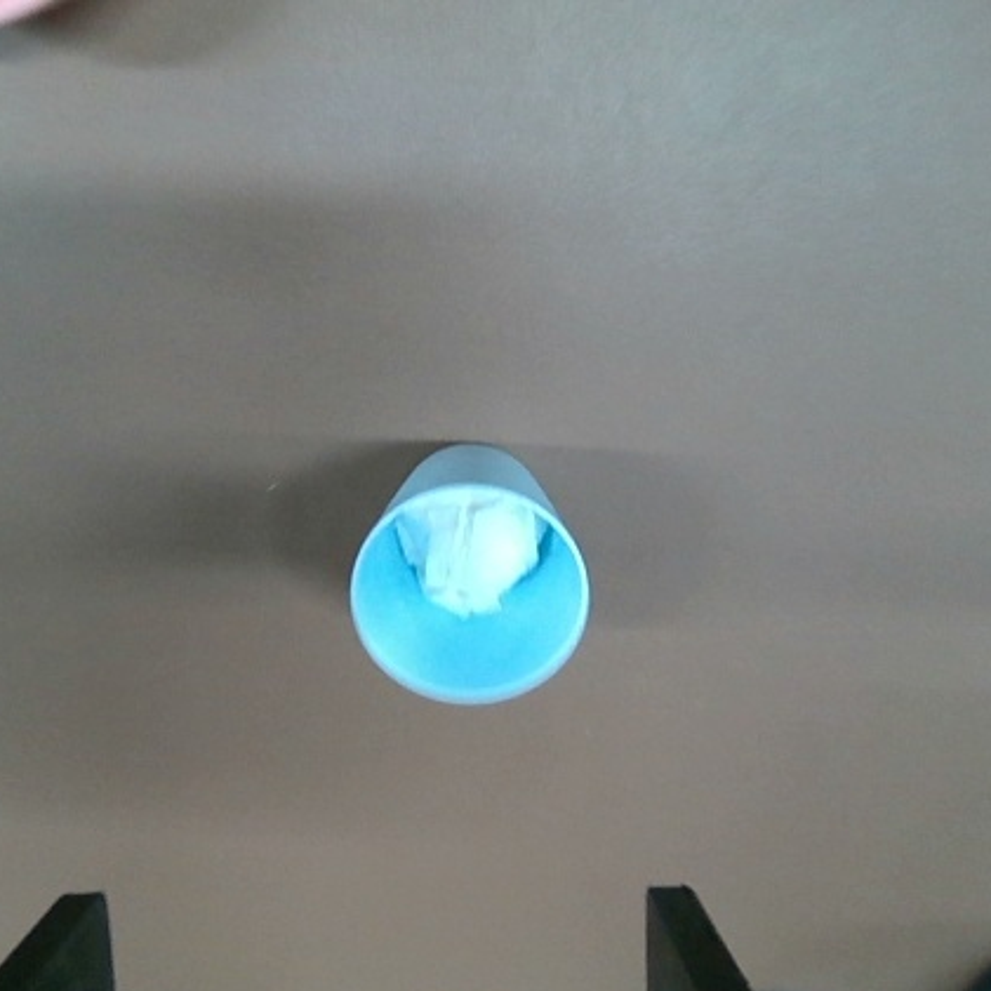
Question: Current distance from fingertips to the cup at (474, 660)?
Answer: 174 millimetres.

